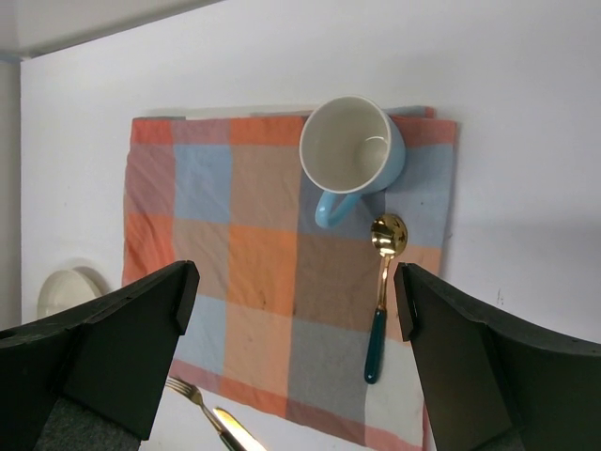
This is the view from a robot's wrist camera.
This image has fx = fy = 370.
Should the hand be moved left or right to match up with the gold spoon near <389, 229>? Right
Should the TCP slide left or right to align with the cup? Right
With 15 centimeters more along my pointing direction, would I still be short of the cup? Yes
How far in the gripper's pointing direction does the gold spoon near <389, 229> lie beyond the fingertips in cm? 16.1 centimeters
